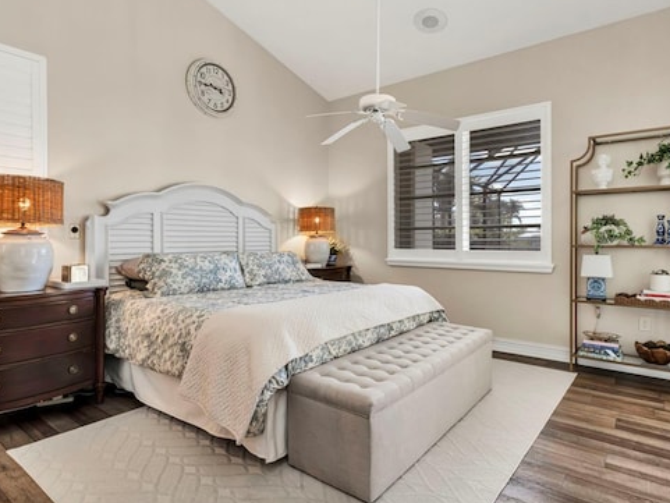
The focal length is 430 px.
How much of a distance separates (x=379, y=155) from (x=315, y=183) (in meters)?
0.95

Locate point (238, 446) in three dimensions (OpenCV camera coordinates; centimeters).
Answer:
(-54, 111, 251)

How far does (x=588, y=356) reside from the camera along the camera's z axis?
362 cm

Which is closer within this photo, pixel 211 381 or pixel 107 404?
pixel 211 381

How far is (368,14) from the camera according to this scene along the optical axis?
165 inches

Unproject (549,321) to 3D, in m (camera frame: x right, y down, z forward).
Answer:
(2.07, 0.67, 4.11)

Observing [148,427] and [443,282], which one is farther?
[443,282]

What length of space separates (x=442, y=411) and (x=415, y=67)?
12.4 feet

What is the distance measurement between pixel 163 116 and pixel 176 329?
7.56ft

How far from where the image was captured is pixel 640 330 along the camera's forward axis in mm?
3634

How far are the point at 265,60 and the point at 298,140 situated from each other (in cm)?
100

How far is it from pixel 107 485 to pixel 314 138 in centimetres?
448

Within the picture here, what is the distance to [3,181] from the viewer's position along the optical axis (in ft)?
9.25

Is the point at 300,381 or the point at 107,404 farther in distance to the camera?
the point at 107,404

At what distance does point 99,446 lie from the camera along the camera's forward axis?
8.41ft

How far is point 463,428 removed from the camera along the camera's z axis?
8.86 feet

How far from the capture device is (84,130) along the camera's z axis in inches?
140

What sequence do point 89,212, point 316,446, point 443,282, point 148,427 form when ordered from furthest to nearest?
point 443,282 → point 89,212 → point 148,427 → point 316,446

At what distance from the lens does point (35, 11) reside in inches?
128

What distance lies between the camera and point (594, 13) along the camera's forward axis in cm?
364

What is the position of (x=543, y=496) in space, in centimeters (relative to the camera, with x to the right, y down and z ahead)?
(98, 114, 201)

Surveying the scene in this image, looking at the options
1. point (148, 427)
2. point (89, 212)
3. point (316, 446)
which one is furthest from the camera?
point (89, 212)

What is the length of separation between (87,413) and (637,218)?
14.8 feet
